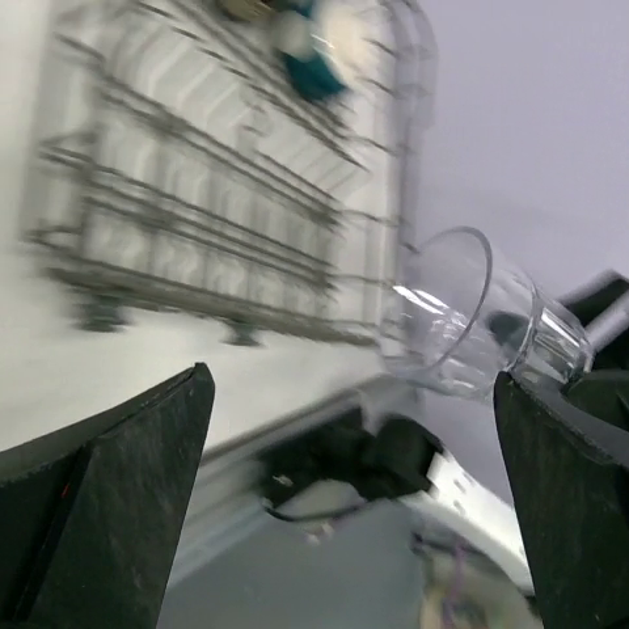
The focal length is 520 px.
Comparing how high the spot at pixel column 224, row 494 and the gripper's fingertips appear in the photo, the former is lower.
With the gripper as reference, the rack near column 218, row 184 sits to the left.
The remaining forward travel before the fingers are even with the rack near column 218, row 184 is 32.0 centimeters.
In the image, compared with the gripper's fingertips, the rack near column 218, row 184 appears higher.
